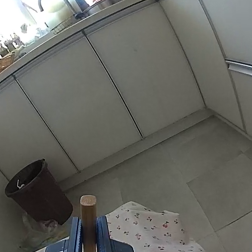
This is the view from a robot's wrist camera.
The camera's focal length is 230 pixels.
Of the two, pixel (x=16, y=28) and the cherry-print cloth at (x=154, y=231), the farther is pixel (x=16, y=28).
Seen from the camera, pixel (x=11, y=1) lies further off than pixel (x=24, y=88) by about 37.7 cm.
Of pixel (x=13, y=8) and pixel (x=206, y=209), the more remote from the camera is pixel (x=13, y=8).
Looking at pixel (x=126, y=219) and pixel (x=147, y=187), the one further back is pixel (x=147, y=187).
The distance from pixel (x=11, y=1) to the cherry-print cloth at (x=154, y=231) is 180.4 cm.
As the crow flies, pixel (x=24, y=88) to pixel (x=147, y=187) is 77.0 cm.
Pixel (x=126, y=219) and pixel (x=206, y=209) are 39.1 cm apart.
